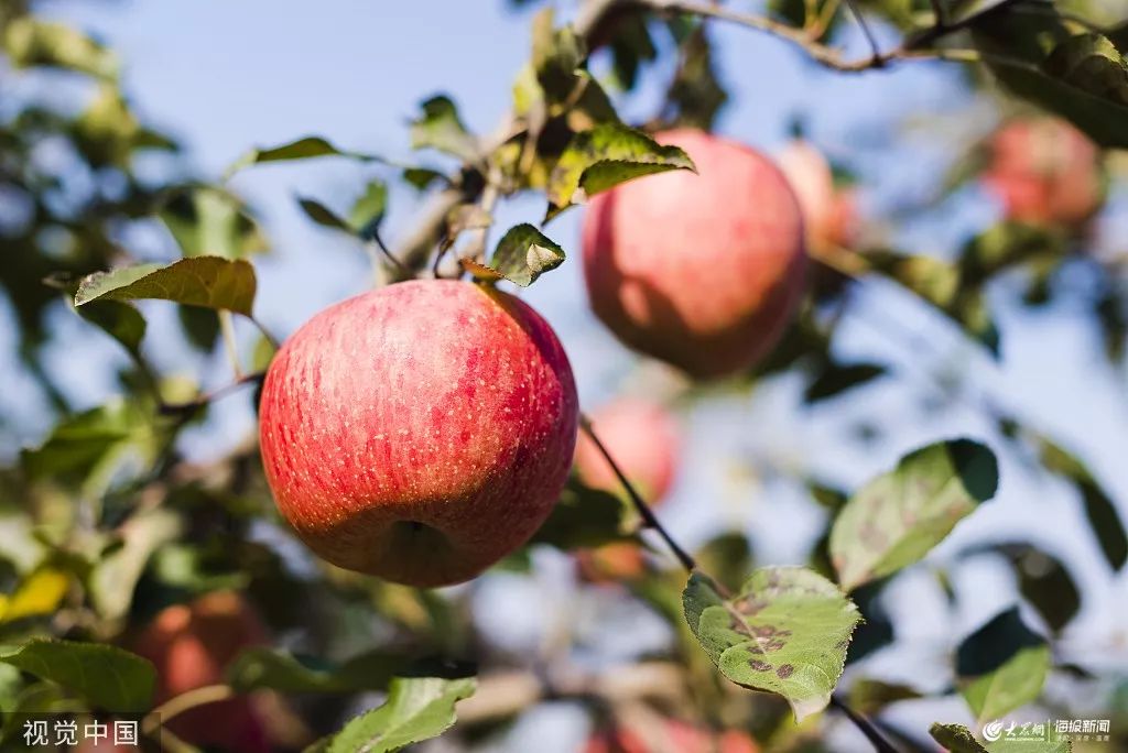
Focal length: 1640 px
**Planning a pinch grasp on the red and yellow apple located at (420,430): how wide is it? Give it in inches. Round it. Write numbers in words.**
Three inches.

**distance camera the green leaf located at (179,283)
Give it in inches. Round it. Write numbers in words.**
Eighteen inches.

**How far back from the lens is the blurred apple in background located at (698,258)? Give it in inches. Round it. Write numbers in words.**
Twenty-two inches.

